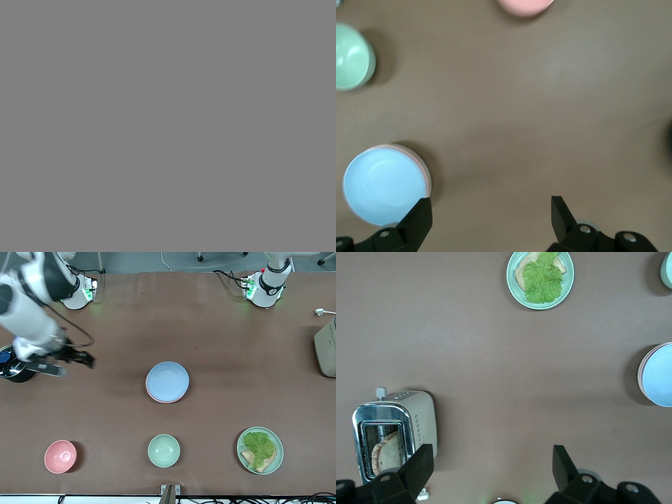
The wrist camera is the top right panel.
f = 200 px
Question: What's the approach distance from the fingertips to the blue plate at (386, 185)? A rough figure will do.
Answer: About 13 in, forward only.

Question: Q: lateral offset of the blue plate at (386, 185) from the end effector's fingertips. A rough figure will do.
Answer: Maybe 11 in to the left.

